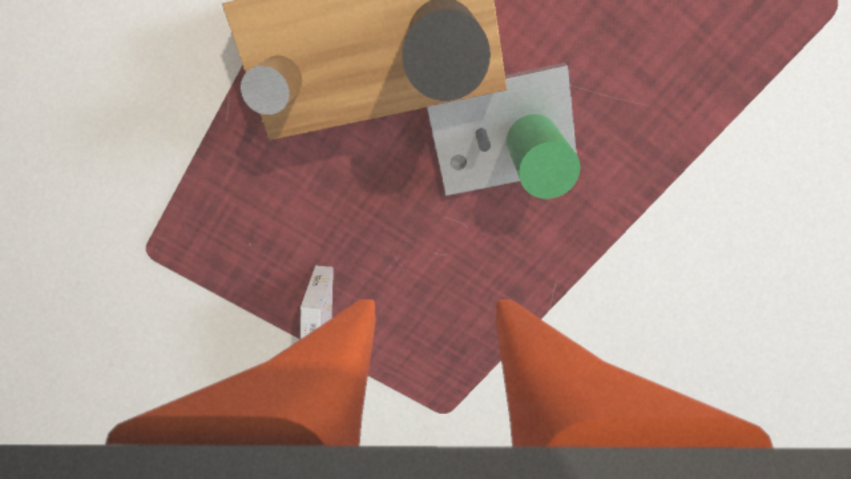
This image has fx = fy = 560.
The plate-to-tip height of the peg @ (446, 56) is 6.4 centimeters.
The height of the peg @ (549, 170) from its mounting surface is 5.4 centimeters.
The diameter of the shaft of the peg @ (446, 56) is 3.5 centimeters.
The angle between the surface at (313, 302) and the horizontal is 88 degrees.
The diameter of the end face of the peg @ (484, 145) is 0.7 centimeters.
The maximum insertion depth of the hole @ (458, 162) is 0.9 centimeters.
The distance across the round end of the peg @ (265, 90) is 2.3 centimeters.
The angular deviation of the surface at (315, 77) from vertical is 90 degrees.
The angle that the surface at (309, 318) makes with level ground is 1 degree.
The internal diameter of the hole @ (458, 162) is 1.0 centimeters.
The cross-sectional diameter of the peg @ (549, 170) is 3.2 centimeters.
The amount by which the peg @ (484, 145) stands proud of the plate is 2.4 centimeters.
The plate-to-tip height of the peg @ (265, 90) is 3.1 centimeters.
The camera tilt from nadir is 27 degrees.
